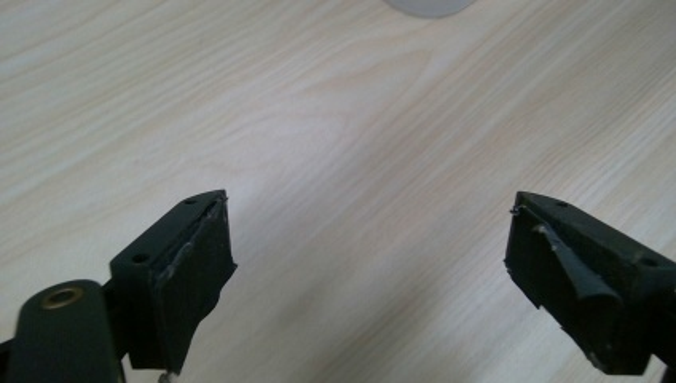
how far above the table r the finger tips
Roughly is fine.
1 in

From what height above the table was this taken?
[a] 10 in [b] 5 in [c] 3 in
[b]

